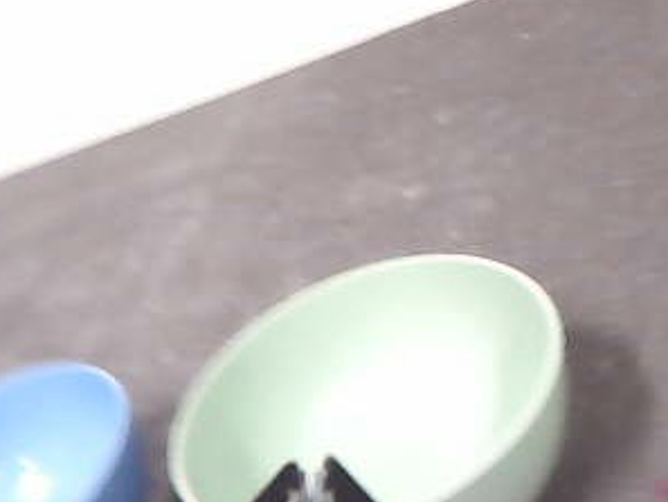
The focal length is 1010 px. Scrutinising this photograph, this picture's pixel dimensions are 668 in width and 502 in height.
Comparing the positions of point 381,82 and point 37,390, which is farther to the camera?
point 381,82

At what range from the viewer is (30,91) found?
84.2cm

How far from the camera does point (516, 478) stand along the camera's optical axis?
0.264 m

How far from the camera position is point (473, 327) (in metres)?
0.366

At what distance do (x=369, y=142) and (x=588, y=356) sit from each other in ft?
0.901

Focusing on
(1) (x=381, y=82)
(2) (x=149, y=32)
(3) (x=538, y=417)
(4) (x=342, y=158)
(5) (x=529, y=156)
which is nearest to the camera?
(3) (x=538, y=417)

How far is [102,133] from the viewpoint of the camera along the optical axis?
2.814 feet

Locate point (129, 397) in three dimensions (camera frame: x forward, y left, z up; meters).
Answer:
(0.493, 0.101, -0.072)

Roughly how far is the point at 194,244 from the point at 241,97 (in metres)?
0.224

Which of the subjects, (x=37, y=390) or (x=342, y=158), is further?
(x=342, y=158)

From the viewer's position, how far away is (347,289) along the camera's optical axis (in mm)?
391

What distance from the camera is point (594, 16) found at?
2.122 ft

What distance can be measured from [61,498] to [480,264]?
0.208 meters

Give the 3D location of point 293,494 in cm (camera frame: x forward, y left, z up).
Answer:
(11.6, 0.5, -2.8)

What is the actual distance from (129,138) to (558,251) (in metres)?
0.476

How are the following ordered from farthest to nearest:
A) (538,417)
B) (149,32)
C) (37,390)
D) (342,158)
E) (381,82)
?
(149,32)
(381,82)
(342,158)
(37,390)
(538,417)

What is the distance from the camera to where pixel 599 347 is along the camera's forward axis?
0.385m

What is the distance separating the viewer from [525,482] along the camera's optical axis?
269 mm

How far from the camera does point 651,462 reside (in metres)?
0.327

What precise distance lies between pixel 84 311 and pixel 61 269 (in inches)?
2.95

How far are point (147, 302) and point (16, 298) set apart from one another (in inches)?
4.93

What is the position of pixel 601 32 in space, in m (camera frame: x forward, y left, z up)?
(0.623, -0.161, 0.132)
